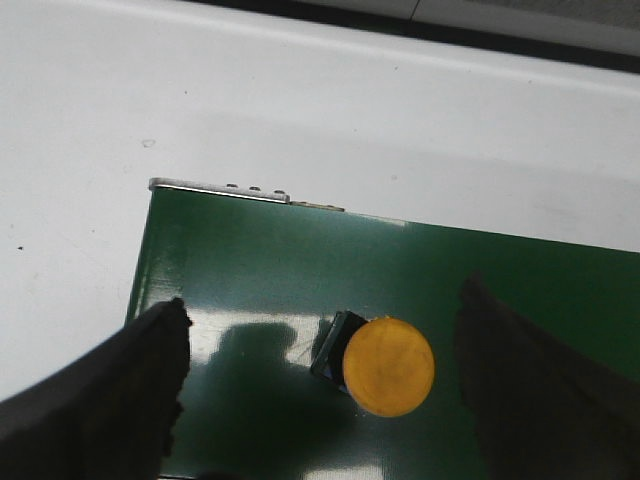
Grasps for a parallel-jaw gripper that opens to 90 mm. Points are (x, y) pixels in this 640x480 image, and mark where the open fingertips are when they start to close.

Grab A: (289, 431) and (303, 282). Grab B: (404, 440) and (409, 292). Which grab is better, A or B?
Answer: B

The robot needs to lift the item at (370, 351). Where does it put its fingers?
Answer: [[357, 432], [392, 296]]

